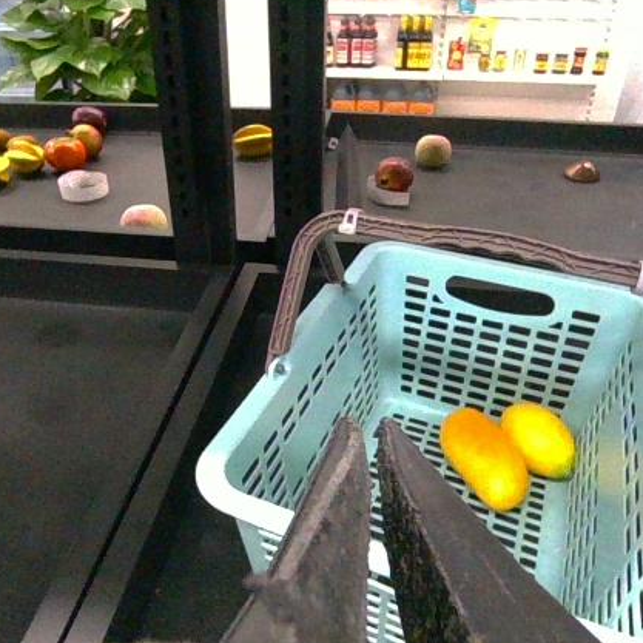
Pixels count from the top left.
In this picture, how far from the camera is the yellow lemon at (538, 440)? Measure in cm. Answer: About 60.3 centimetres.
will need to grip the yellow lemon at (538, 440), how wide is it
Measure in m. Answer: About 0.053 metres.
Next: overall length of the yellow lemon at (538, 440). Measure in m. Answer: About 0.083 metres.
